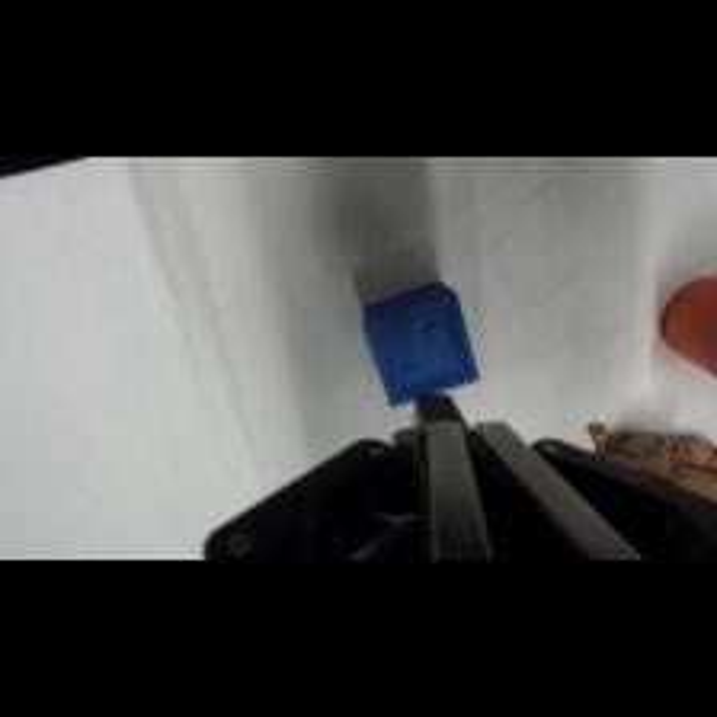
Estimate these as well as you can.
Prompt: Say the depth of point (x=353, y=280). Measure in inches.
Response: 10 inches or so.

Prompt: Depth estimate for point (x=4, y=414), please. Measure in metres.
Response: Somewhere near 0.29 metres.

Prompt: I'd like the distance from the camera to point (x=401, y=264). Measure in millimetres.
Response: Estimated at 258 millimetres.

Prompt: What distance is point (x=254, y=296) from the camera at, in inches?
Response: It's about 10 inches away.

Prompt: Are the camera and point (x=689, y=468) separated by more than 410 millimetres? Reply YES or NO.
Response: NO.

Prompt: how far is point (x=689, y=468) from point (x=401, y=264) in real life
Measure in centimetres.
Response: About 23 centimetres.

